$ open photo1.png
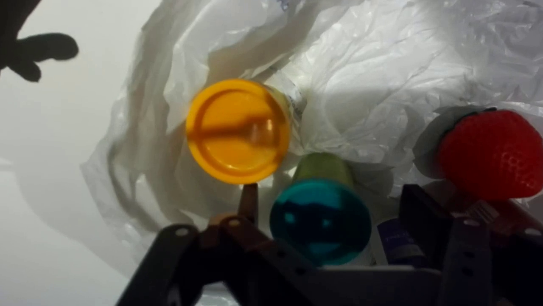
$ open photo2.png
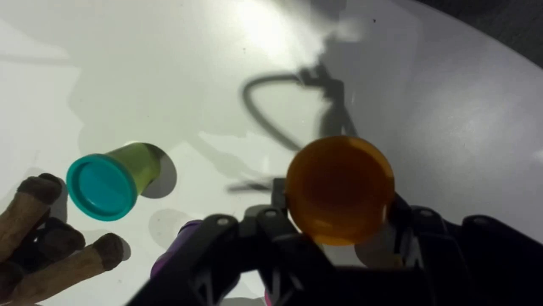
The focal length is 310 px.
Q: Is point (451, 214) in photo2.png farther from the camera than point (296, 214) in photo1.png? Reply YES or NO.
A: YES.
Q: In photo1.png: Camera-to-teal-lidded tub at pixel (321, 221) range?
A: 15 cm.
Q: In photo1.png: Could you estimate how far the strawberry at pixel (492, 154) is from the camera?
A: 14 cm.
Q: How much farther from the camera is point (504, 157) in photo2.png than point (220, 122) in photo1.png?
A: 8 cm.
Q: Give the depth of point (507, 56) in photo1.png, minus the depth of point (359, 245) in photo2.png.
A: -11 cm.
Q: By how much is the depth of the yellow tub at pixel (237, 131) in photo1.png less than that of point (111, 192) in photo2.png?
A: 8 cm.
